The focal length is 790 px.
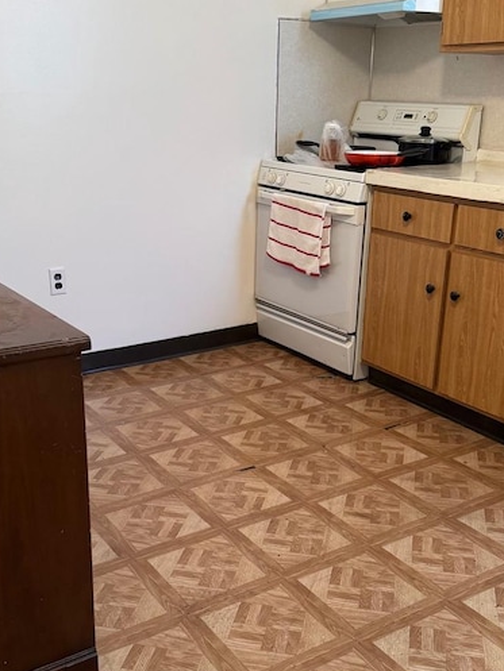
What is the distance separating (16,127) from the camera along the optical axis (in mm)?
3164

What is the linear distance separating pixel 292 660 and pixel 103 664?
42cm

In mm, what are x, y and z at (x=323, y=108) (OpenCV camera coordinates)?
(352, -1110, 3965)

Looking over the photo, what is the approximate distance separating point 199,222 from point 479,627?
235 centimetres

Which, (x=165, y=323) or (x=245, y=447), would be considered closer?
(x=245, y=447)

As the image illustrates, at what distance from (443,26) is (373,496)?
1.93 m

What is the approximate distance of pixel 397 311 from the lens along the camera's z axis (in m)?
3.21

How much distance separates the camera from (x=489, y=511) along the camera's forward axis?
2422 millimetres

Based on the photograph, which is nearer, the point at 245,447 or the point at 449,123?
the point at 245,447

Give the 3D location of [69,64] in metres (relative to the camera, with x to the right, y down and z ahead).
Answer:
(-0.73, -1.08, 3.24)

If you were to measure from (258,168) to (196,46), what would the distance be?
0.61m

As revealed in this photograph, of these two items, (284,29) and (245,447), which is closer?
(245,447)

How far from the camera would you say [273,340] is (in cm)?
396

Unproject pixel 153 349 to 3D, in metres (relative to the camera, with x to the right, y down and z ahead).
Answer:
(-0.46, 0.07, 3.72)

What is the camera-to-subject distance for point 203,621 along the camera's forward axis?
188 centimetres

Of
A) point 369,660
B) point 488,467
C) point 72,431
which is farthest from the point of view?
point 488,467

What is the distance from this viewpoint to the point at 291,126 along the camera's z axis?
3.88m

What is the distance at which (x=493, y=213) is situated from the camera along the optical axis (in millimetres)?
2732

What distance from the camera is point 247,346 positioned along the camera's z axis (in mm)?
3976

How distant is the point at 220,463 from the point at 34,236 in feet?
4.27

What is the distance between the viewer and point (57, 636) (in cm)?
153

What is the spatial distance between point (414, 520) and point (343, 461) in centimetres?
44

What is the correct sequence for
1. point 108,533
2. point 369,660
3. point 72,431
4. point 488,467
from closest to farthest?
point 72,431 → point 369,660 → point 108,533 → point 488,467
